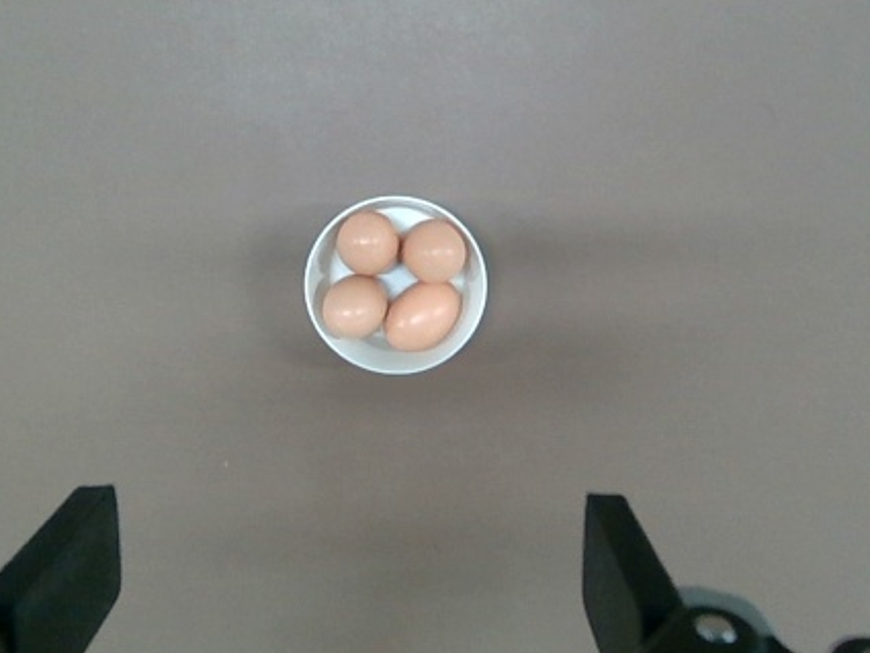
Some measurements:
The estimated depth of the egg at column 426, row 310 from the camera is 51 cm.
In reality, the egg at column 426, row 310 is 5 cm wide.
